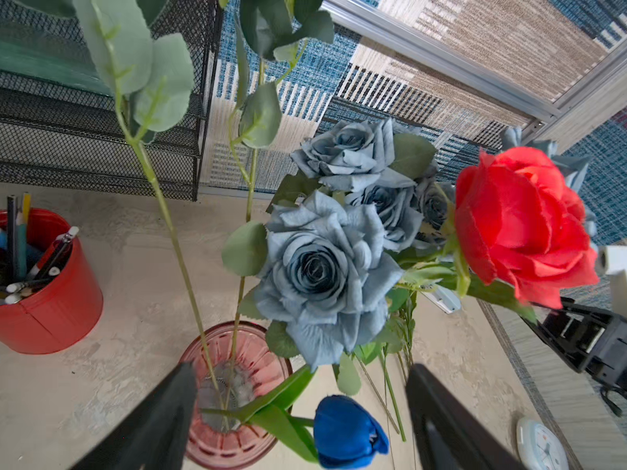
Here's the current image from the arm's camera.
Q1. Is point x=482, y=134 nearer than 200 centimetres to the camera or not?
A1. Yes.

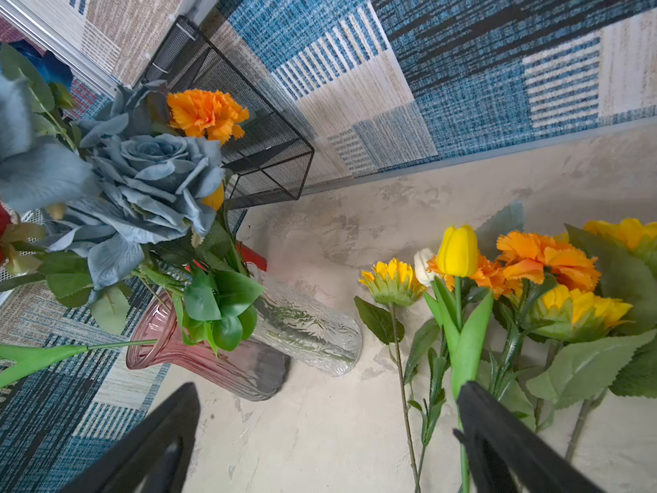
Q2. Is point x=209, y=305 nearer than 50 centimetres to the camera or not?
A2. Yes.

